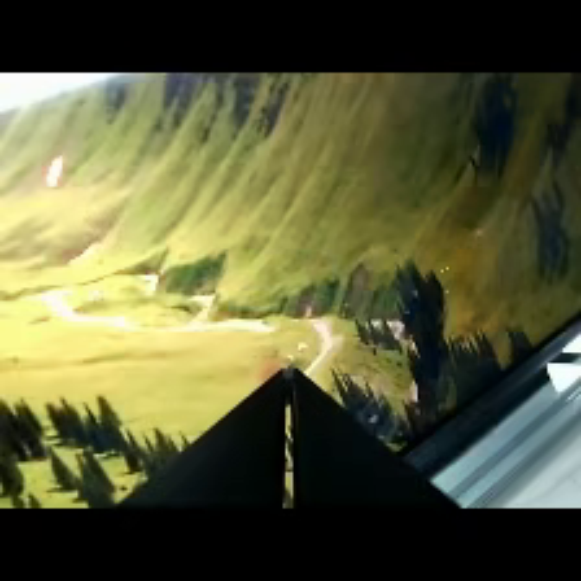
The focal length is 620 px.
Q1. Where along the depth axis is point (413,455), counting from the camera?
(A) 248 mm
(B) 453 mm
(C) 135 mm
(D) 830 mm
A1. (B)

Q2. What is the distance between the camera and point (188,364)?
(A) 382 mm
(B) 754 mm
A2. (A)

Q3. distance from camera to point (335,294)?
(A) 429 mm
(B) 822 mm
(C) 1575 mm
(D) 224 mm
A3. (A)

